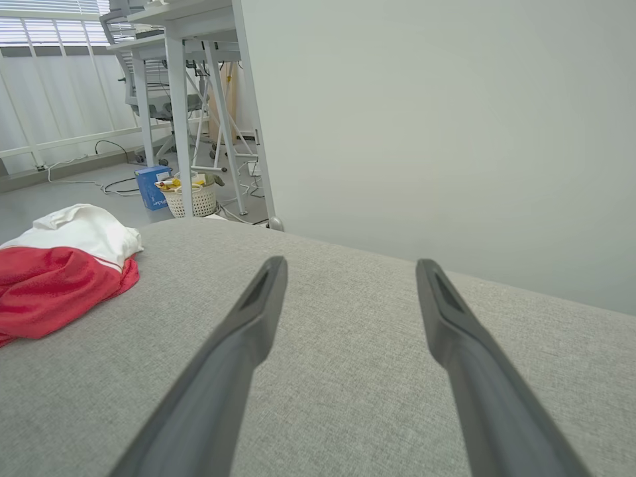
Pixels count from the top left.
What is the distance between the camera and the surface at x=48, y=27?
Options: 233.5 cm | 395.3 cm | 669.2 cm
233.5 cm
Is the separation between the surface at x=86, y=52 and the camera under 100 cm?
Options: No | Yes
No
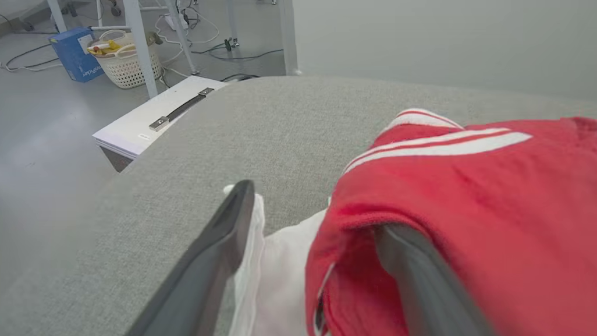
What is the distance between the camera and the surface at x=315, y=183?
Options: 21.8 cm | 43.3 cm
21.8 cm
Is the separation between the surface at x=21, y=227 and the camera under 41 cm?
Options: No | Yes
No
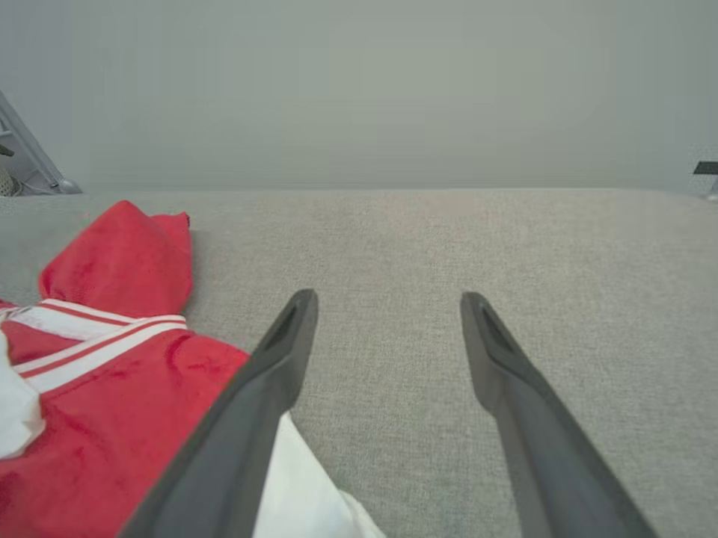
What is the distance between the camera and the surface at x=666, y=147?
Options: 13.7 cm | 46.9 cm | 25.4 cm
46.9 cm
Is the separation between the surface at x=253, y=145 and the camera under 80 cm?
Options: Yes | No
Yes
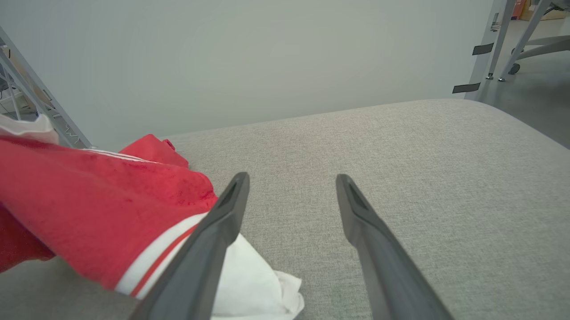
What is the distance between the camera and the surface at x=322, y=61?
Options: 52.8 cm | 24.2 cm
52.8 cm
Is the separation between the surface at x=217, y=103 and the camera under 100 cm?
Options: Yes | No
Yes
